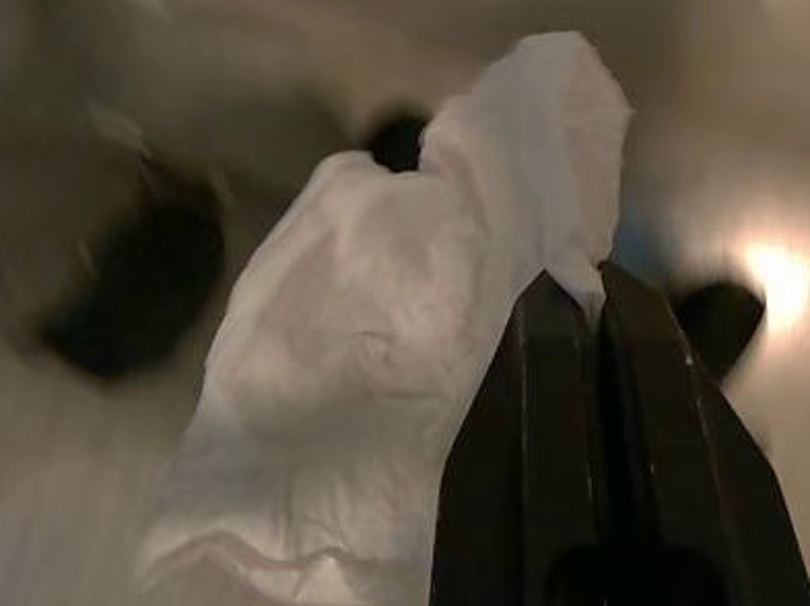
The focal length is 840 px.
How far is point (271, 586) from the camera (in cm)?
14.0
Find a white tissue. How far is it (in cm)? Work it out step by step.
Pixel: (374, 299)
Endpoints: (258, 586), (562, 34)
Size in pixels = √((562 - 258)² + (586 - 34)²) = 630 px
Actual size ≈ 10.4 cm
Distance from the camera = focal length · actual size / size in pixels = 840 · 10.4 / 630 = 13.9 cm
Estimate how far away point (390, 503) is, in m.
0.133
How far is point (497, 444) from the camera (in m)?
0.073
